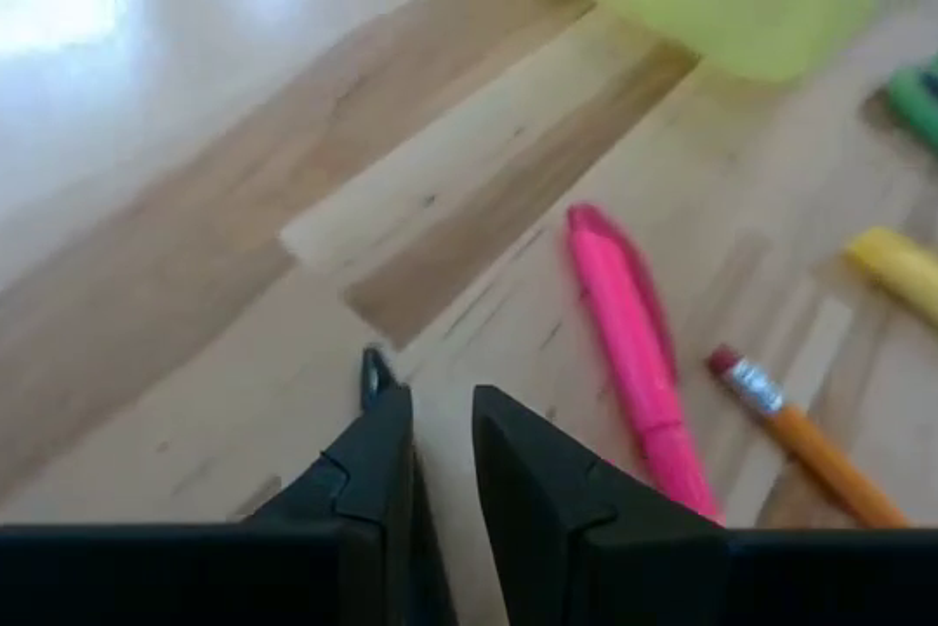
Relative to the hand, does the orange pencil at pixel 801,433 fall on the left or right?
A: left
B: right
B
What move in the plane normal to the approach direction makes the tool tip face the pink marker at pixel 627,339 head-on?
A: left by 4.6 cm, up by 0.4 cm
B: right by 4.6 cm, up by 0.4 cm
B
how far forward along the gripper's axis is the pink marker at pixel 627,339 relative to the finger tips
A: 3.0 cm
B: 6.6 cm
C: 1.4 cm
A
What distance along the pointing axis separates the jaws from the orange pencil at pixel 801,433?
A: 2.4 cm
B: 4.3 cm
A
